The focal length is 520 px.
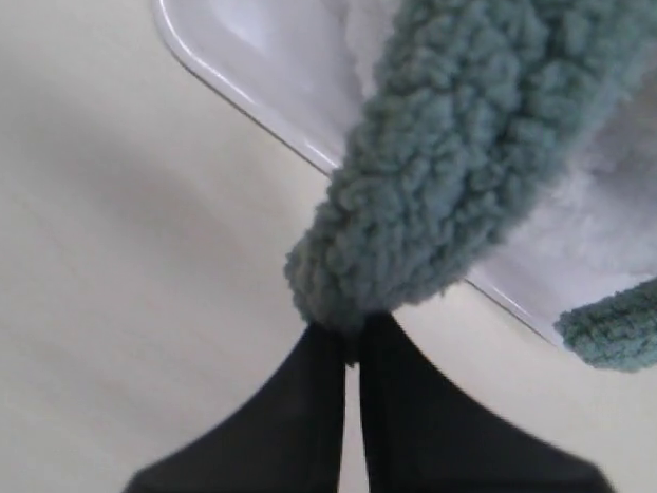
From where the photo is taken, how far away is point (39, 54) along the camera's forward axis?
177 mm

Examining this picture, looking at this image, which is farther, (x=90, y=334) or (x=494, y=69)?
(x=90, y=334)

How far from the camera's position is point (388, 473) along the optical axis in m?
0.068

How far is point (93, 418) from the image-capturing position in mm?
212

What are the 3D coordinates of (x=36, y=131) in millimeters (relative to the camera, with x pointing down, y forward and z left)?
(-40, 182, 102)

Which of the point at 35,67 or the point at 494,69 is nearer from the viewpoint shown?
the point at 494,69

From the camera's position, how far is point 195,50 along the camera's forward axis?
0.186 metres

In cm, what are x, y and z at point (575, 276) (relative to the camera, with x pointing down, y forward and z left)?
(1.4, 25.0, -11.7)

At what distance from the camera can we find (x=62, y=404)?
0.208m

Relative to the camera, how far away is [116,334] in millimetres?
206

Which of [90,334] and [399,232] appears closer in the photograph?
[399,232]

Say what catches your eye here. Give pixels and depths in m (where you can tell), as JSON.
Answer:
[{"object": "plush snowman", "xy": [627, 202]}, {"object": "white tray", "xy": [248, 54], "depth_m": 0.192}, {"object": "green scarf", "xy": [458, 170]}]

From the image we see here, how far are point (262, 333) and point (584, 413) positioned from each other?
174mm

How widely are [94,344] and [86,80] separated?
99mm

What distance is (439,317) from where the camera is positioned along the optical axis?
238 millimetres

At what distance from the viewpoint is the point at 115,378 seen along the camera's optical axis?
210mm

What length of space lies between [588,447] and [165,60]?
0.275 meters

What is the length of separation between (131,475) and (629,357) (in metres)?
0.196
